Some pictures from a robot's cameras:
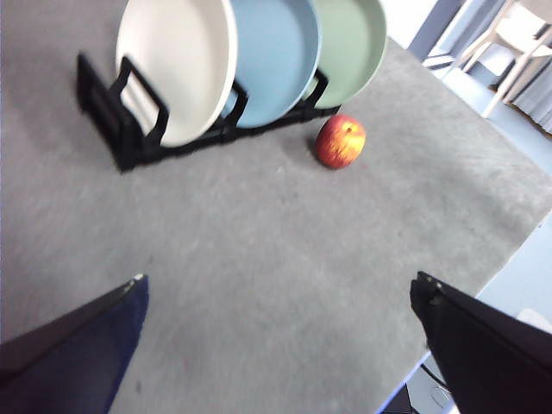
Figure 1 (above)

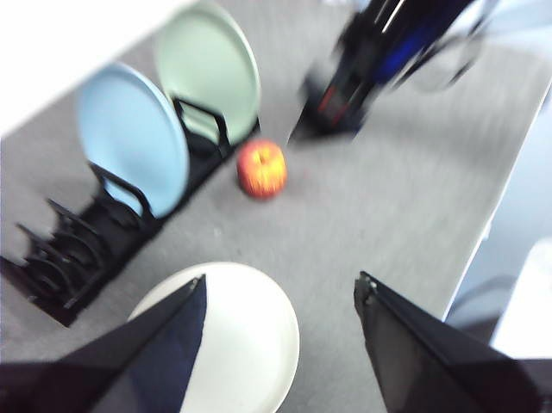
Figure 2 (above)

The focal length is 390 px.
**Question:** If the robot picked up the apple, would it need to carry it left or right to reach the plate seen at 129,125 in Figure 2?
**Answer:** left

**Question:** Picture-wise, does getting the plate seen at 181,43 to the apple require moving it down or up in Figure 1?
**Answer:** down

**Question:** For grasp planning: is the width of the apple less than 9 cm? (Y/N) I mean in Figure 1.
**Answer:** Y

